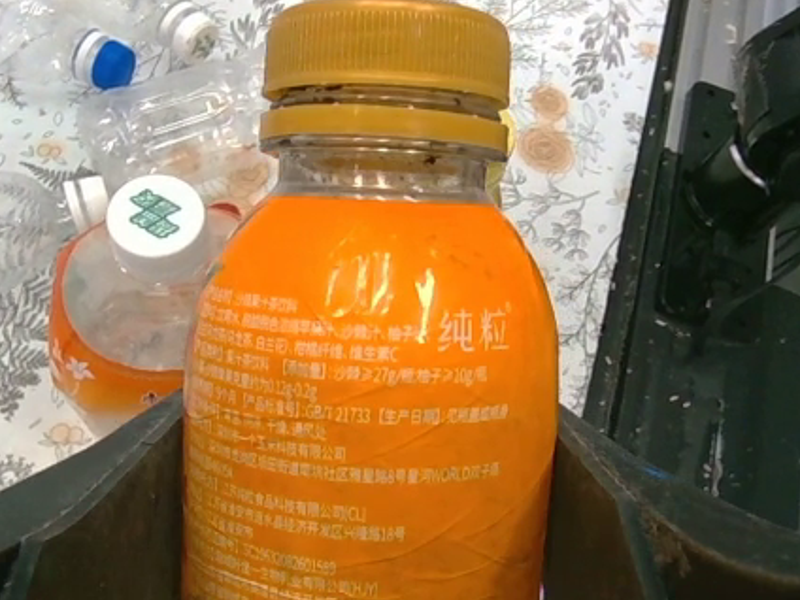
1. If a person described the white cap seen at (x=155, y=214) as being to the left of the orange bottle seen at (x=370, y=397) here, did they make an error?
No.
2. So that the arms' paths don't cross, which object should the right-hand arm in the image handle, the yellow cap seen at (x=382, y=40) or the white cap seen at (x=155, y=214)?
The yellow cap.
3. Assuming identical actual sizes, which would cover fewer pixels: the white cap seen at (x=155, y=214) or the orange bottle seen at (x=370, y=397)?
The white cap.
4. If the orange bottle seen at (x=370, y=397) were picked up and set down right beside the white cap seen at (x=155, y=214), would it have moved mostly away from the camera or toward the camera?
Away from the camera.
